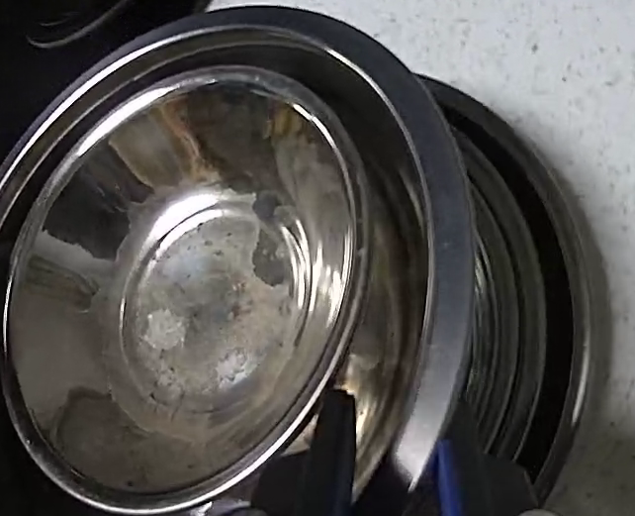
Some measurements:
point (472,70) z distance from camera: 225 millimeters
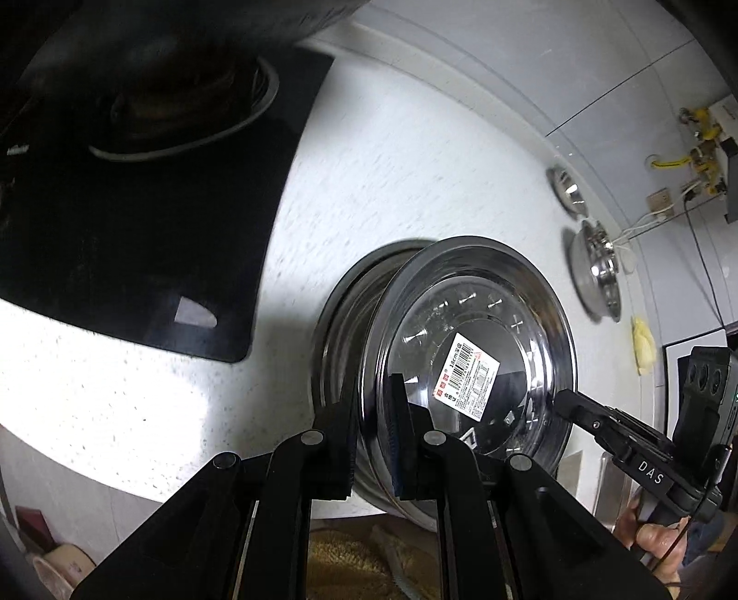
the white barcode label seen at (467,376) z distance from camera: 130 millimeters
